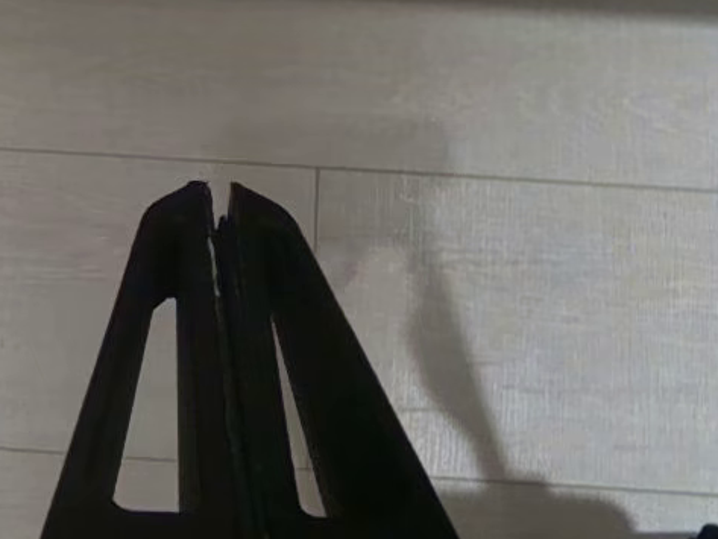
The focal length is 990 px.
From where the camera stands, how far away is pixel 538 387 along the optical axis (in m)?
0.673

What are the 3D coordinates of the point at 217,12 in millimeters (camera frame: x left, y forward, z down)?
(98, 675, -177)

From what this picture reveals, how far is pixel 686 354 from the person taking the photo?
2.287 feet

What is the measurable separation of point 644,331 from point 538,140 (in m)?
0.142

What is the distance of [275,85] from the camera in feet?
2.214

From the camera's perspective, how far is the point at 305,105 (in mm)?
677

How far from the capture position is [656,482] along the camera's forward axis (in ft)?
2.222

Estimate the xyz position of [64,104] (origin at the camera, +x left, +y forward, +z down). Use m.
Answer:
(0.198, 0.643, -0.113)

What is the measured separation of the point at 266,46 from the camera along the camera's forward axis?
2.226 feet

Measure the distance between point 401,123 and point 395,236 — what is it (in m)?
0.078

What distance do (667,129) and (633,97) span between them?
0.099 ft

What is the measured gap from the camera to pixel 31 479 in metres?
0.594

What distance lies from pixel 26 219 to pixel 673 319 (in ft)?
1.398

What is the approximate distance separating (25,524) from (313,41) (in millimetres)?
374

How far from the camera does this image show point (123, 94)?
65.3cm

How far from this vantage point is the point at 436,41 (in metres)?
0.702

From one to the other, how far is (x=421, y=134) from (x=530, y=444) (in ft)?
0.698

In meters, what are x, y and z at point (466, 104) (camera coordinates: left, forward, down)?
(-0.068, 0.699, -0.112)
